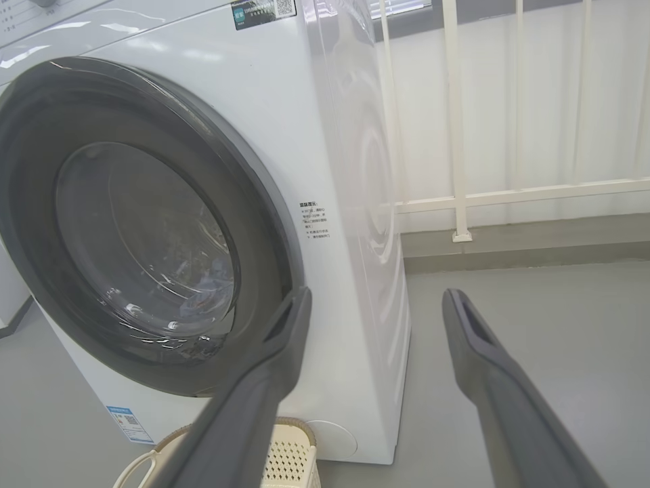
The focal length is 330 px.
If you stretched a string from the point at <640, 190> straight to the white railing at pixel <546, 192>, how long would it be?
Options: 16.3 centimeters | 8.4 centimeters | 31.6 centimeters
31.6 centimeters
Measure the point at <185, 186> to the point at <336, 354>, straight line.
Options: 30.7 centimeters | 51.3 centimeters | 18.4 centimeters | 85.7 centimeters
30.7 centimeters
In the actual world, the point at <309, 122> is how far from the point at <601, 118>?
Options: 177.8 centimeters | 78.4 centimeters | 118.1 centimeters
118.1 centimeters
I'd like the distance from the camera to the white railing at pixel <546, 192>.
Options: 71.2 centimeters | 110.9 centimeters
110.9 centimeters
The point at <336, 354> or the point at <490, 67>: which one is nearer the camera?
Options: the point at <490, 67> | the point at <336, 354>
the point at <336, 354>
